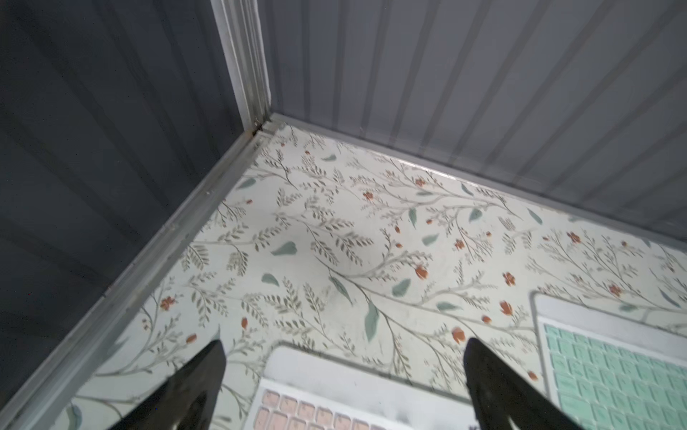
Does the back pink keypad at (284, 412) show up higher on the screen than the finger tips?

no

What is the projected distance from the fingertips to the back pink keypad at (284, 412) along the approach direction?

5.6 cm

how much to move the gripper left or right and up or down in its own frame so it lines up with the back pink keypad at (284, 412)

left: 5.2 cm and down: 16.0 cm

